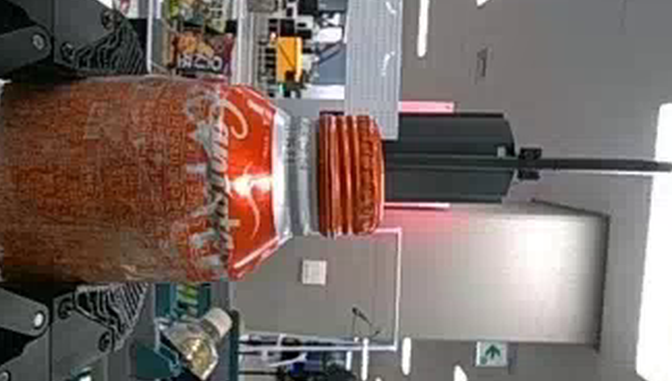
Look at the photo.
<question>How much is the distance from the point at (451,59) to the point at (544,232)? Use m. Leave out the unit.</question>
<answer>3.257</answer>
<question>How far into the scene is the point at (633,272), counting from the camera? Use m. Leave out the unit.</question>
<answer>2.254</answer>
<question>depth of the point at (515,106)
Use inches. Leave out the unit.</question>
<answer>141.0</answer>
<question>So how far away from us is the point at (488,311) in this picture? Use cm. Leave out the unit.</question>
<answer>244.8</answer>
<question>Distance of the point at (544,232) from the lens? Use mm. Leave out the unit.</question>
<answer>2428</answer>
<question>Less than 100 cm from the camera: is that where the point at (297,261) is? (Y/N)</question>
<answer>N.</answer>
